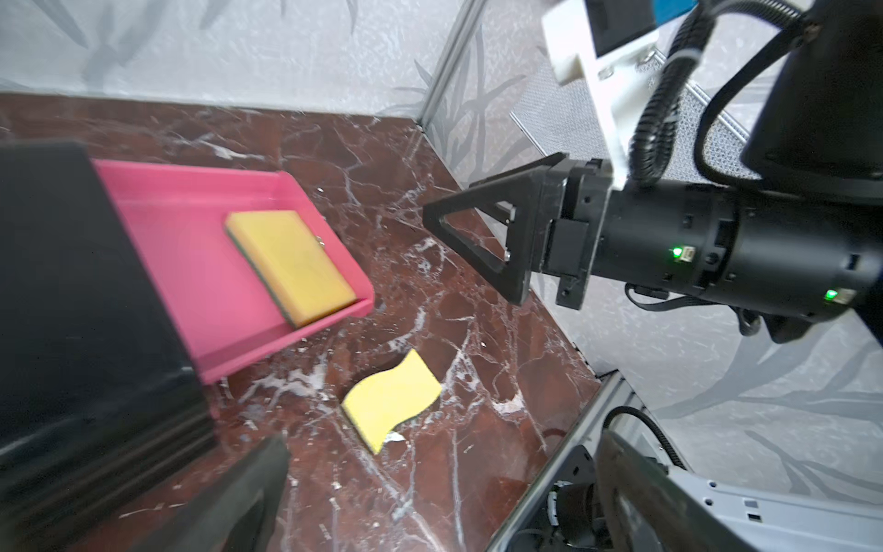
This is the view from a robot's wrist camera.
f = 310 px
the sponge at pixel (400,392) measured width:
62 mm
the sponge at pixel (400,392) length estimate:
111 mm
